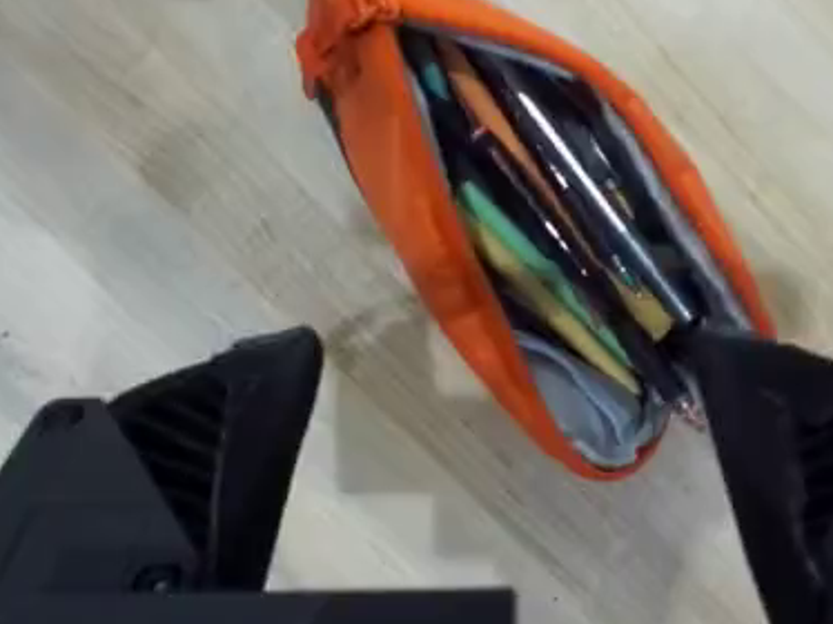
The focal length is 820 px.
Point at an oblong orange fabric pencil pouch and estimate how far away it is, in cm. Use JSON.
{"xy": [528, 179], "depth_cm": 32.0}
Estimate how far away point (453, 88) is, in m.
0.322
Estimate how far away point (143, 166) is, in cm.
35.4
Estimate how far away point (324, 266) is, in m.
0.359
